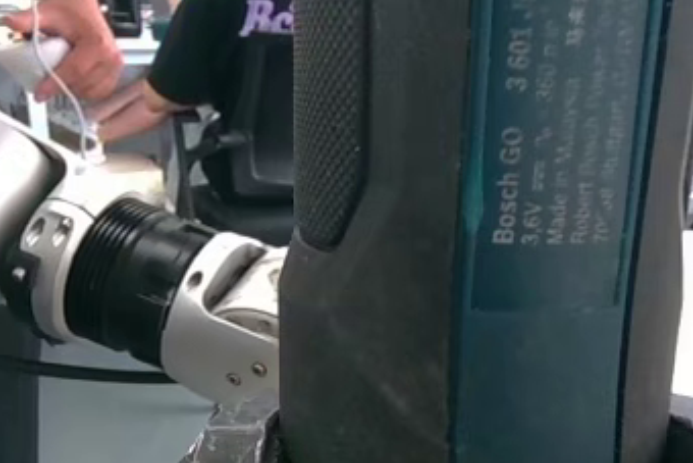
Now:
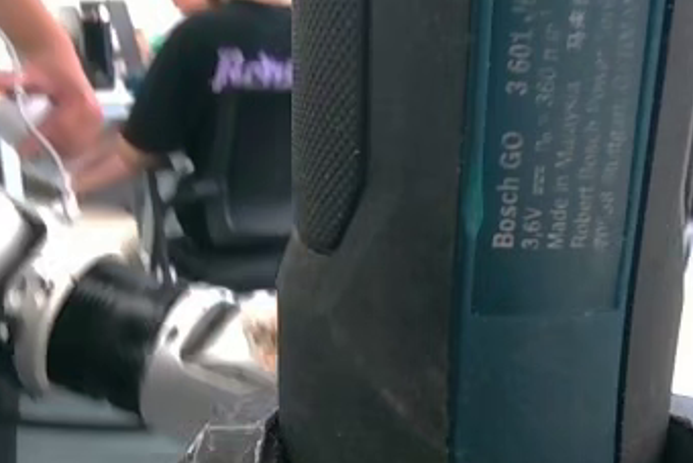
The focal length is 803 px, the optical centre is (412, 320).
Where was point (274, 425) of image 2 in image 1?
on the gripper
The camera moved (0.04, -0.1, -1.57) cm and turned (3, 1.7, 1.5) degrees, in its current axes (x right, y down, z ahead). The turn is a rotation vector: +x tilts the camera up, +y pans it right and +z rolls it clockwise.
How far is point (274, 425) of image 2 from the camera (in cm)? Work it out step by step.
In image 1: it moves with the camera, so can't triangulate
Depth ≈ 8.1 cm
